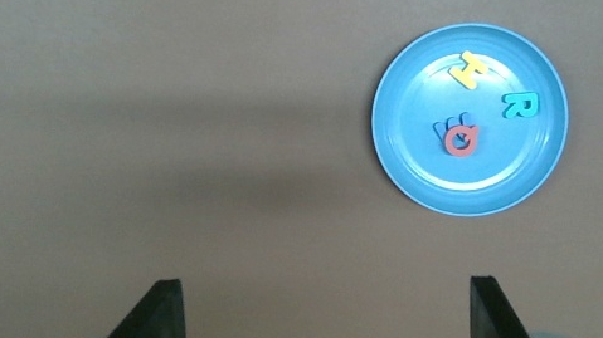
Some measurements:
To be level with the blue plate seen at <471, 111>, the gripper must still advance 35.0 cm.
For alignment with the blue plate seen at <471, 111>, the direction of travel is right.
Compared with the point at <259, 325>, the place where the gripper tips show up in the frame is higher.
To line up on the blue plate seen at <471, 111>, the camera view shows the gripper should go up.
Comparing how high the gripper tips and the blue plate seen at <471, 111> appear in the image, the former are lower.
